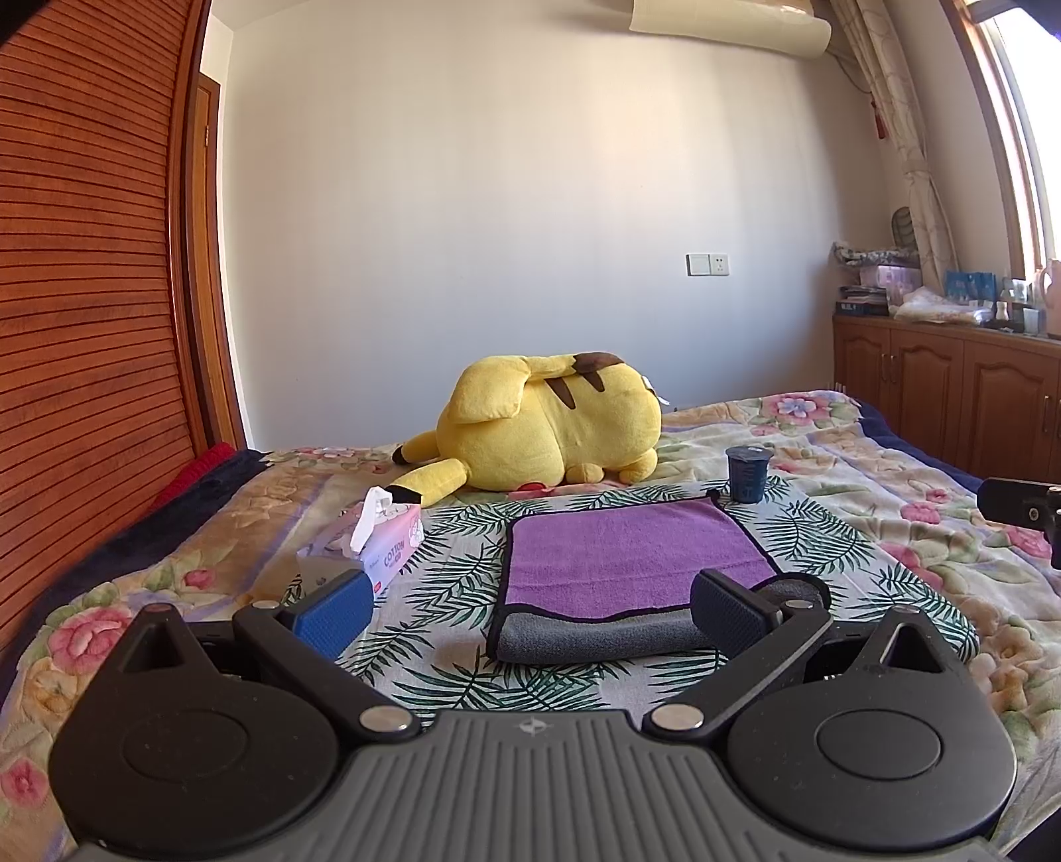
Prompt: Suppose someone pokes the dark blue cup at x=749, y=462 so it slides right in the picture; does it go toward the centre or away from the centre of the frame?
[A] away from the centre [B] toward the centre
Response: A

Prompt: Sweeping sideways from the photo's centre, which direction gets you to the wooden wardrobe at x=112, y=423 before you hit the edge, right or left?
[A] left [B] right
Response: A

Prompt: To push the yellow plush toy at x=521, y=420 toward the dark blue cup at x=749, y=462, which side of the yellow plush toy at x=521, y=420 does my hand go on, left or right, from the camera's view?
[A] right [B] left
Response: B

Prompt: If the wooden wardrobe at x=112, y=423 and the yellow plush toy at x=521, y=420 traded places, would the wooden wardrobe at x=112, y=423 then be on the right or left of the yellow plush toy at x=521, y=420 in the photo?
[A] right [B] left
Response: A

